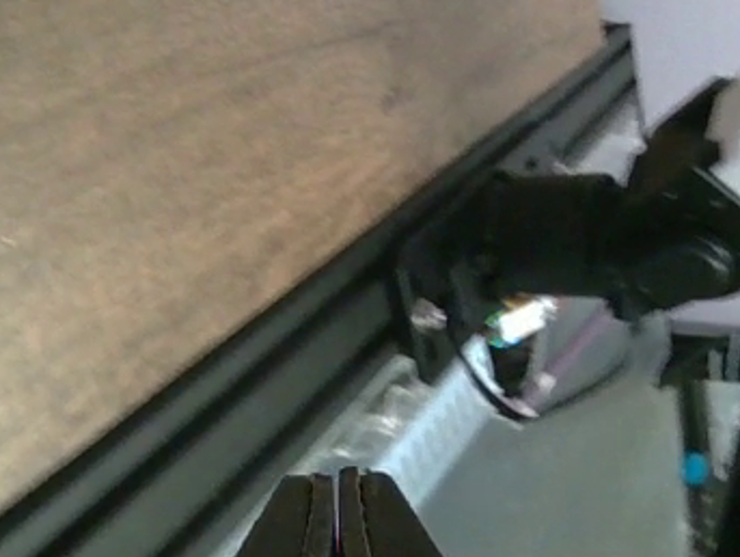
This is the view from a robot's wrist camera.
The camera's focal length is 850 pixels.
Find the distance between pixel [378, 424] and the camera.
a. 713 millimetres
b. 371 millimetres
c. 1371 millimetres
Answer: b. 371 millimetres
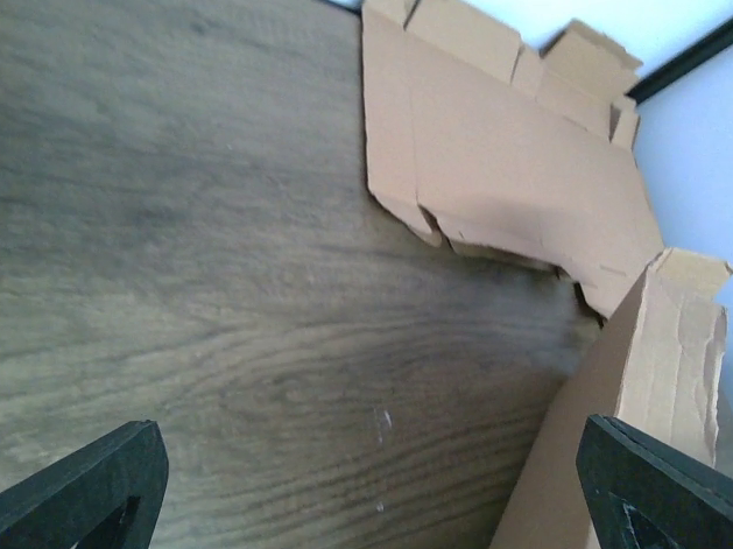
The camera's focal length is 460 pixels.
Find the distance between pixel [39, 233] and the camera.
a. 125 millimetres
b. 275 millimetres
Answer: b. 275 millimetres
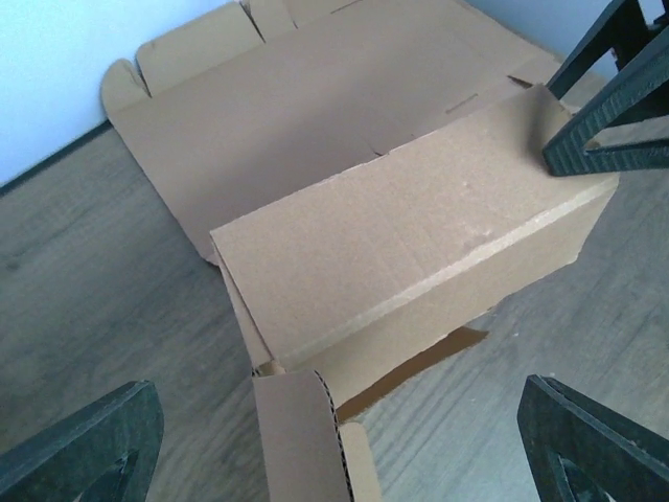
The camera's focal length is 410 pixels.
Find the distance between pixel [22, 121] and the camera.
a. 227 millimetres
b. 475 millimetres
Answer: b. 475 millimetres
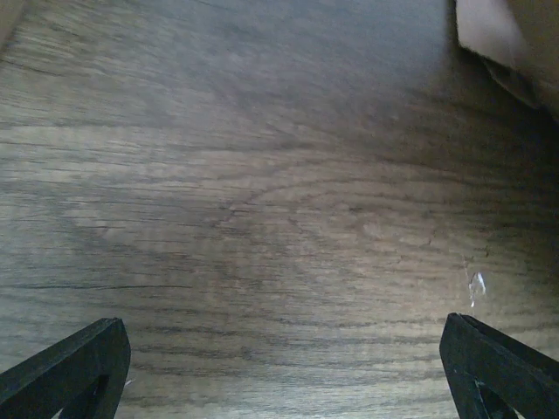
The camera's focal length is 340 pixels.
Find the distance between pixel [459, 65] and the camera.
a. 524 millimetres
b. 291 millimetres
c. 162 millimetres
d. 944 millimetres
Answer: b. 291 millimetres
